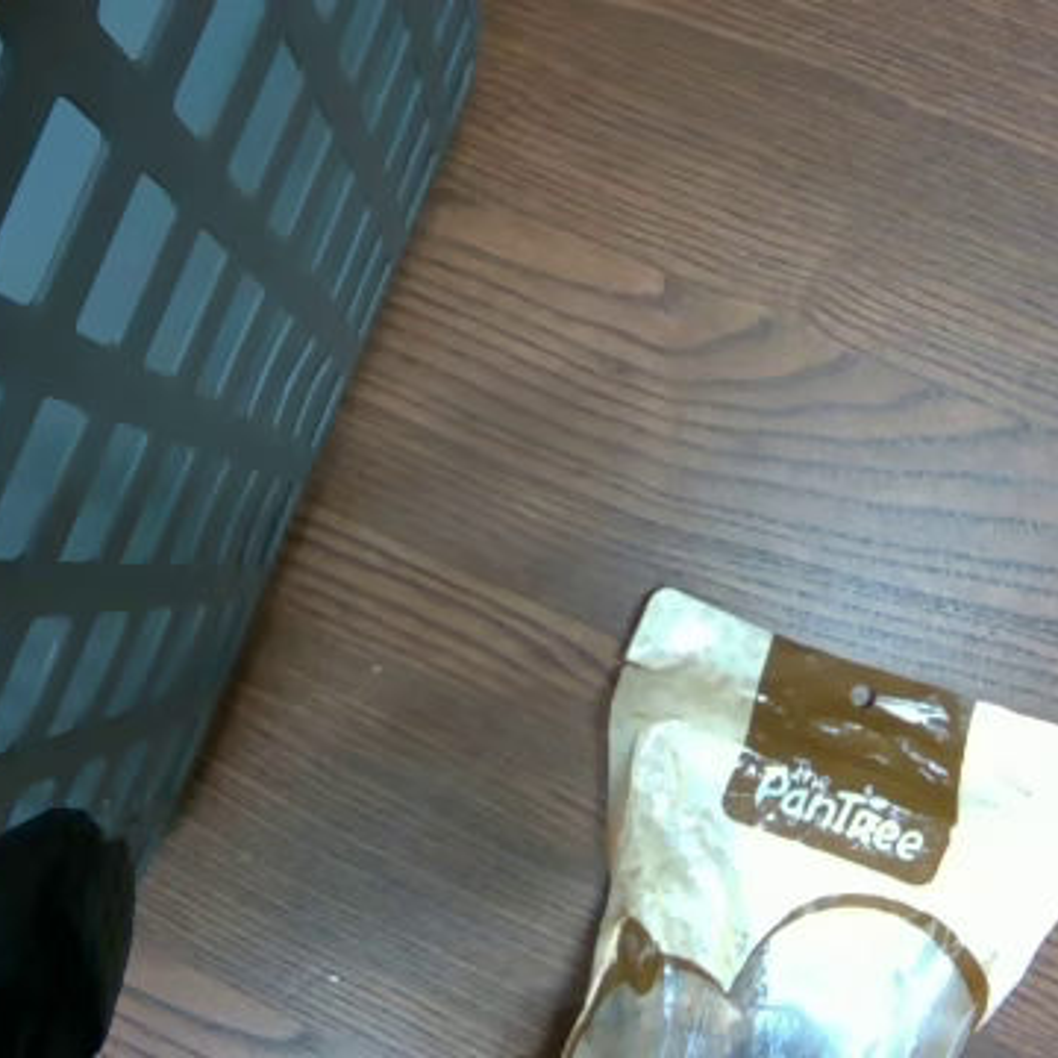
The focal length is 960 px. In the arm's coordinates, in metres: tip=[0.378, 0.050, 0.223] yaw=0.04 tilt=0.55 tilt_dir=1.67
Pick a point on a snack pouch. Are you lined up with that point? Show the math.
Snack pouch: at (853, 812)
Going straight down, the gripper lands at: (594, 697)
Gap right in the image ≈ 0.082 m
Gap up in the image ≈ -0.033 m
Image right, in the arm's axes = (cos(yaw), sin(yaw)) = (cos(0.04), sin(0.04)) = (0.999, 0.040)
Image up, in the arm's axes = (-sin(yaw), cos(yaw)) = (-0.040, 0.999)
Move = gap right × image right + gap up × image up = 0.082 × (0.999, 0.040) + (-0.033) × (-0.040, 0.999) = (0.083, -0.030) m
Target = tip + move = (0.378, 0.050) + (0.083, -0.030) = (0.461, 0.020) m
Length of the move = √(0.083² + (-0.030)²) = 0.088 m
Lined up (within 0.02 m)? 0.088 ≥ 0.02, so no
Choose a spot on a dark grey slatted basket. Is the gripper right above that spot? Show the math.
Dark grey slatted basket: at (13, 277)
Going straight down, the gripper lands at: (594, 697)
Gap right in the image ≈ -0.074 m
Gap up in the image ≈ 0.070 m
Image right, in the arm's axes = (cos(yaw), sin(yaw)) = (cos(0.04), sin(0.04)) = (0.999, 0.040)
Image up, in the arm's axes = (-sin(yaw), cos(yaw)) = (-0.040, 0.999)
Move = gap right × image right + gap up × image up = -0.074 × (0.999, 0.040) + 0.070 × (-0.040, 0.999) = (-0.077, 0.067) m
Target = tip + move = (0.378, 0.050) + (-0.077, 0.067) = (0.301, 0.117) m
Length of the move = √((-0.077)² + 0.067²) = 0.102 m
Lined up (within 0.02 m)? 0.102 ≥ 0.02, so no
